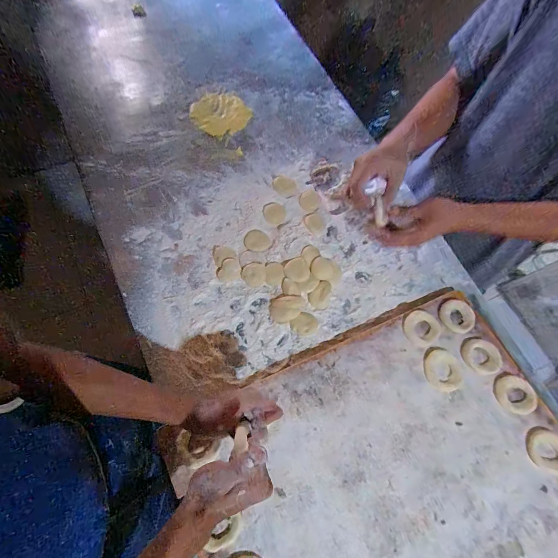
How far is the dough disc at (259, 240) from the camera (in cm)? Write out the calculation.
Edge pixels: (243, 241), (272, 242)
Actual span: about 5.5 cm
Span in pixels = sqrt((272 - 243)^2 + (242 - 241)^2) = 29 px
Focal length: about 310 px
Depth = focal length * actual span / span in pixels = 310 * 5.5 / 29 = 58.8 cm
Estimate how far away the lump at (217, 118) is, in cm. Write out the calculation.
Edge pixels: (189, 115), (252, 115)
Actual span: about 14.3 cm
Span in pixels = 252 - 189 = 63 px
Depth = focal length * actual span / span in pixels = 310 * 14.3 / 63 = 70.4 cm
